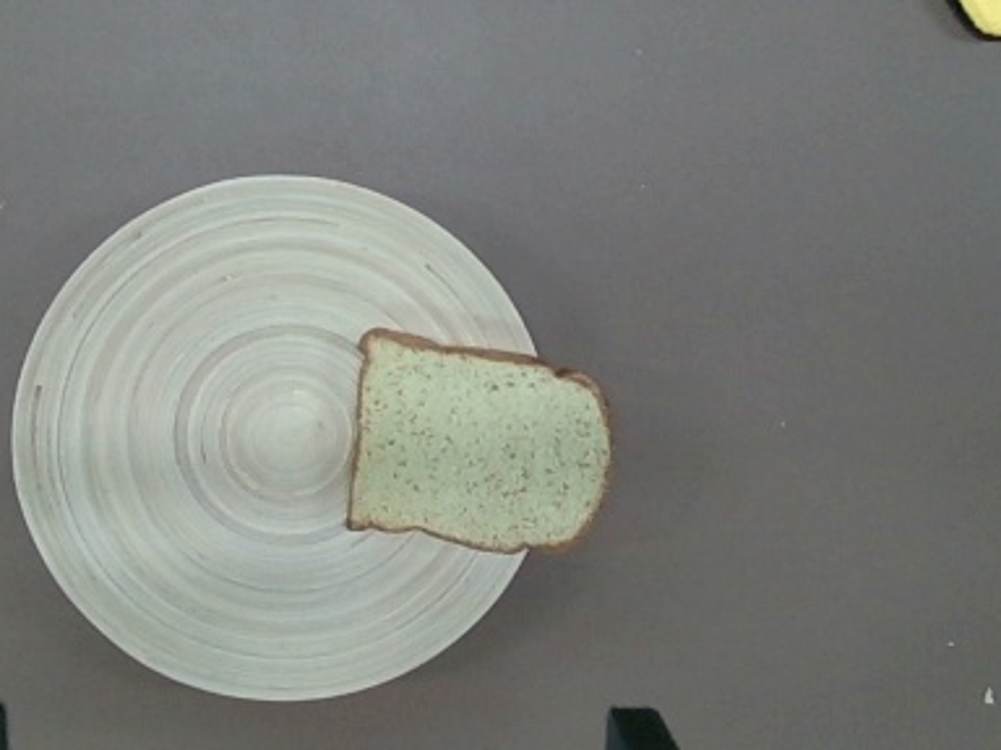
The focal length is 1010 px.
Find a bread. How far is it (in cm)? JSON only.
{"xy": [480, 444], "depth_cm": 55.0}
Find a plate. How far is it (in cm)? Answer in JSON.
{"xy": [186, 404], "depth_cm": 58.0}
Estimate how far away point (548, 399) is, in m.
0.537
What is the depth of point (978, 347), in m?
0.598
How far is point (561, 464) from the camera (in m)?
0.540
